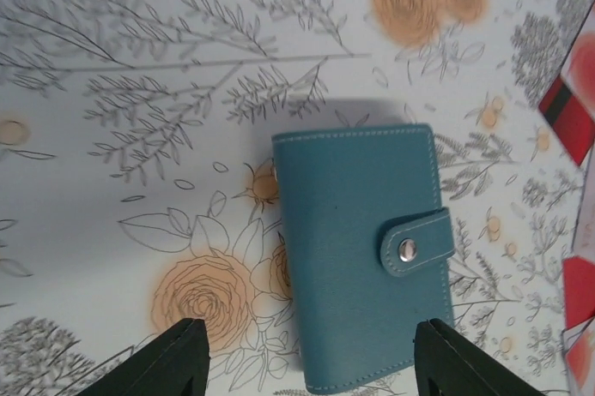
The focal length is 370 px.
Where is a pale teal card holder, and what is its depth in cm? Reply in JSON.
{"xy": [367, 220], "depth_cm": 15.1}
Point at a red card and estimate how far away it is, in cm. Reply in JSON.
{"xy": [589, 280], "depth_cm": 24.2}
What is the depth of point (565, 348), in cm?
23.1
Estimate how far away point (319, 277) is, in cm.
14.5
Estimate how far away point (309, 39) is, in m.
0.165
